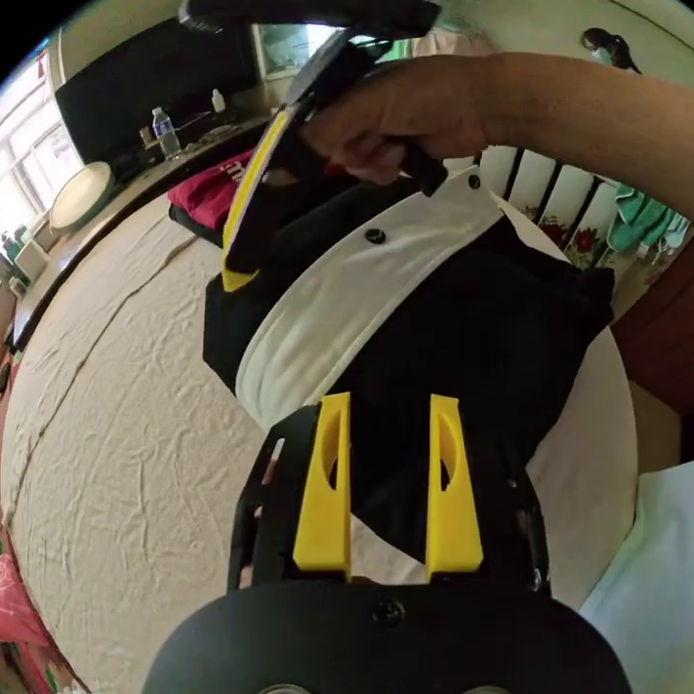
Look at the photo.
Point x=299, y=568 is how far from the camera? approximately 5.4 centimeters
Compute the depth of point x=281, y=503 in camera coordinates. approximately 7.1 centimeters
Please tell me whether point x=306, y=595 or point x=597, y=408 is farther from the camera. point x=597, y=408
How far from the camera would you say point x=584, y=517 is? approximately 16.6 centimeters
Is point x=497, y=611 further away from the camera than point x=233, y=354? no
